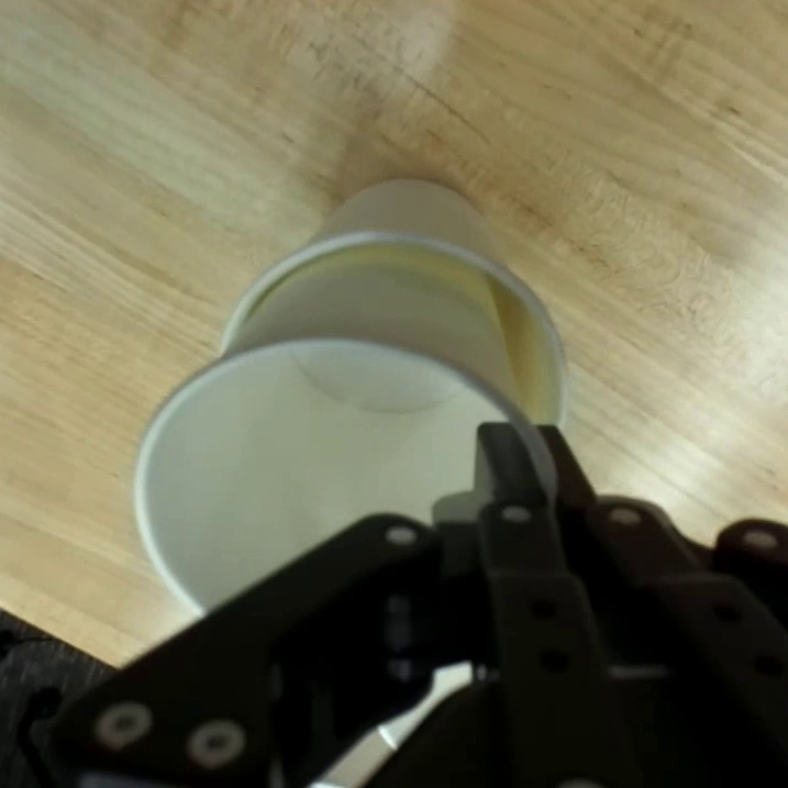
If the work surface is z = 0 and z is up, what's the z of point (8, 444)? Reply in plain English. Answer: Its height is 0 centimeters.
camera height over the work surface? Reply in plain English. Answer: The camera is at 25 centimeters.
